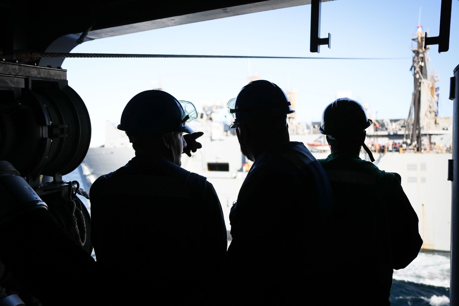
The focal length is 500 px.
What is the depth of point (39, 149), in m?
2.32
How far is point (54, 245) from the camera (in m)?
1.71
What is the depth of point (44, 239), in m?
1.71
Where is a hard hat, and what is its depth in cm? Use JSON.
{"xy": [156, 114], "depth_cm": 201.3}
